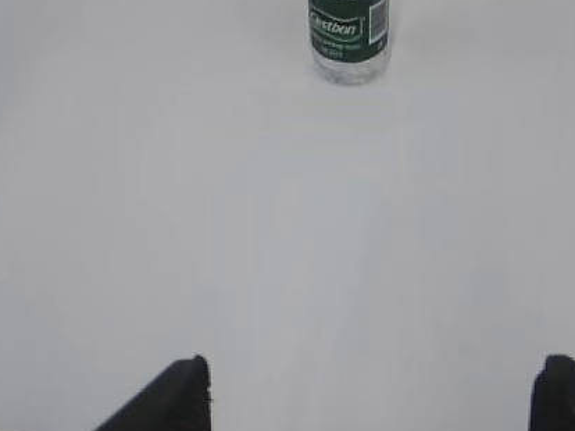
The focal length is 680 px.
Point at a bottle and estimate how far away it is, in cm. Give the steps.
Position in the image: (345, 10)
Endpoints: (307, 6), (390, 6)
Size in pixels = 390 - 307 = 83 px
Real size ≈ 5.7 cm
Distance = focal length * real size / size in pixels = 680 * 5.7 / 83 = 46.7 cm
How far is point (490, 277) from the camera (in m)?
0.413
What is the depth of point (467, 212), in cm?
44.2
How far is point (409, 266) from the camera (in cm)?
41.7
